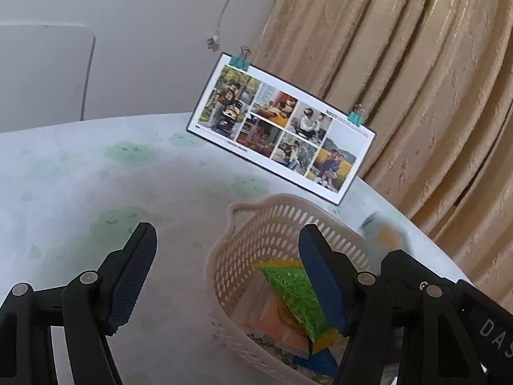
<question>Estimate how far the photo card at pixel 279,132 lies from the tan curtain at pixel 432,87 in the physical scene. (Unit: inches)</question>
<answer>About 25.1in, straight-line.</answer>
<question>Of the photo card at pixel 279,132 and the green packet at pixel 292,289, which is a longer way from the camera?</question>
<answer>It would be the photo card.</answer>
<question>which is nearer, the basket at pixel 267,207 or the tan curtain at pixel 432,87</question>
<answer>That would be the basket.</answer>
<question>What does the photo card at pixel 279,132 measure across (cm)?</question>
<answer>roughly 14.2cm</answer>
